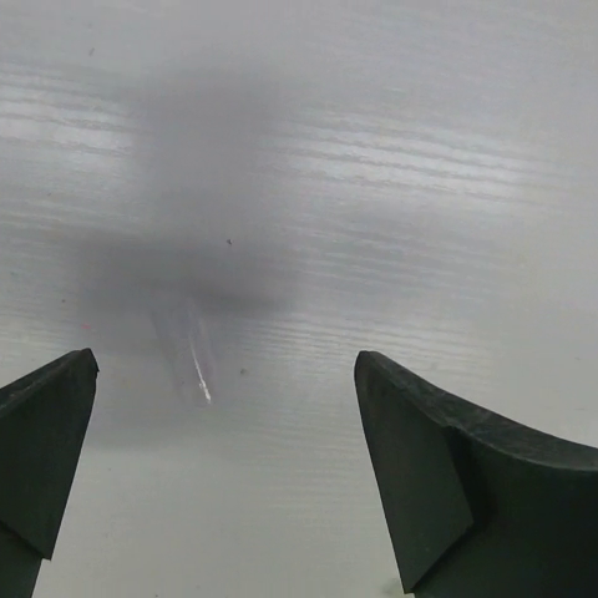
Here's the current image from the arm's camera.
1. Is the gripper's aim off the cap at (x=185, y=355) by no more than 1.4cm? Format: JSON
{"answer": false}
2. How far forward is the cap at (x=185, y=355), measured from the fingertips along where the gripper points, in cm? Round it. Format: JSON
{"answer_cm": 2}
